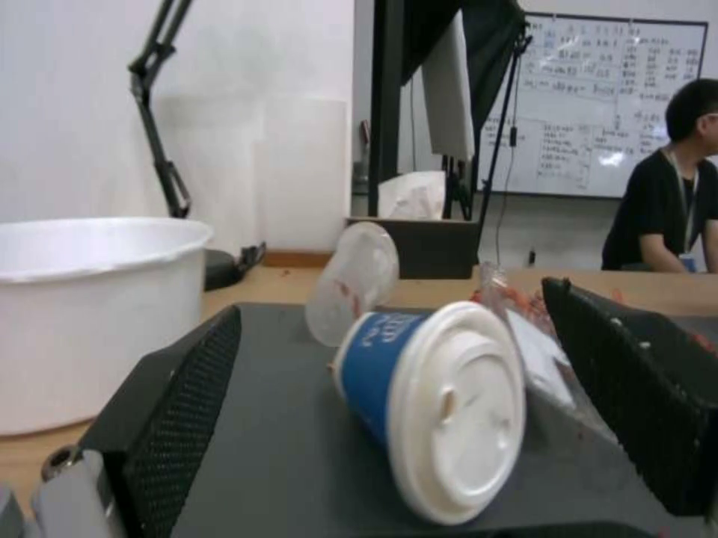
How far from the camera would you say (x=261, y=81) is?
79.5 centimetres

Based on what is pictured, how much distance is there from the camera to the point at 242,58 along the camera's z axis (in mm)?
786

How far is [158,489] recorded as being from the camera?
7.5 cm

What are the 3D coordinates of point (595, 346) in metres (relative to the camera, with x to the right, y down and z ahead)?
(0.059, 0.014, 0.089)

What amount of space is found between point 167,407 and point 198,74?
853 millimetres

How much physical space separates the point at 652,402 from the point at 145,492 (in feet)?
0.335

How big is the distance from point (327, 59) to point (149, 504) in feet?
2.646

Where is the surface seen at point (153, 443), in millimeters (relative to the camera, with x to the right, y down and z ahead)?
(-42, 26, 74)

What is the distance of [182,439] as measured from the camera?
0.085m

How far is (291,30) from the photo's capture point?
30.44 inches

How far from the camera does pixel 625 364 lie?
8.0 cm

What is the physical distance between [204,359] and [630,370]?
101mm

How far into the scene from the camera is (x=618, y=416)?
0.083 m

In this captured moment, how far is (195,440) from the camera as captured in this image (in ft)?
0.295

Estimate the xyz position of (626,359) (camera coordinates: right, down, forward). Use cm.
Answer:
(5.9, 1.4, 7.9)

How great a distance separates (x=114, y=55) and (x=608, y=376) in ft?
3.254

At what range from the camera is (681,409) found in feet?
0.219
